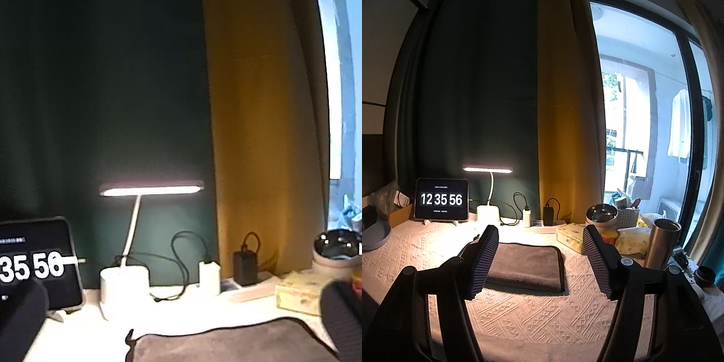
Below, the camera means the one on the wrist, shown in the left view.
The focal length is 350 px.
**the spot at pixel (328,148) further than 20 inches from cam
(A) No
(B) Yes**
(B)

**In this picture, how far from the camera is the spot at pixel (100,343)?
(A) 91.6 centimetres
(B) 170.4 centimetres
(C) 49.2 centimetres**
(C)

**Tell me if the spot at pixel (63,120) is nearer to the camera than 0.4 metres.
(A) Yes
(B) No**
(B)

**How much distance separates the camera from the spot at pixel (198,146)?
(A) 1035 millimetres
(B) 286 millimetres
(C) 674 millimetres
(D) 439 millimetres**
(C)

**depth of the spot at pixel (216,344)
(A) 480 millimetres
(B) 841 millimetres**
(A)

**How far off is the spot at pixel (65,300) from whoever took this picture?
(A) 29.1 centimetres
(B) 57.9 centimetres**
(B)

